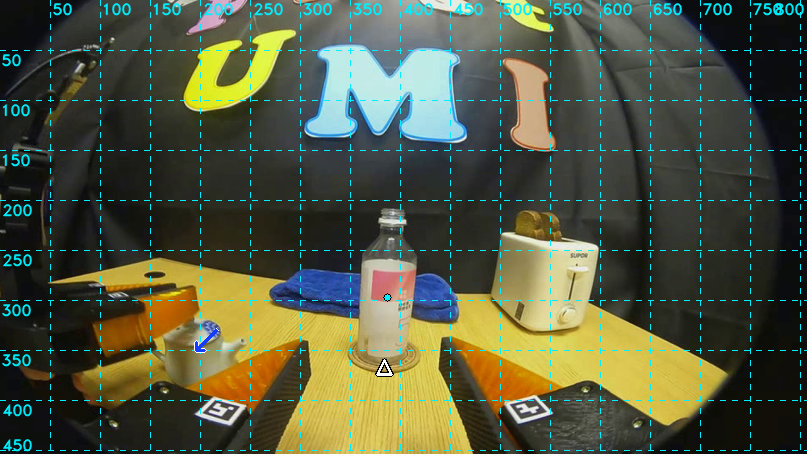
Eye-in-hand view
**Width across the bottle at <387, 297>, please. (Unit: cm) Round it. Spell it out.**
five centimetres

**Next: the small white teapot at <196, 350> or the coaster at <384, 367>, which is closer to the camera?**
the small white teapot

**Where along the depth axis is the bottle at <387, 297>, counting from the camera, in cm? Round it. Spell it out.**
twenty-five centimetres

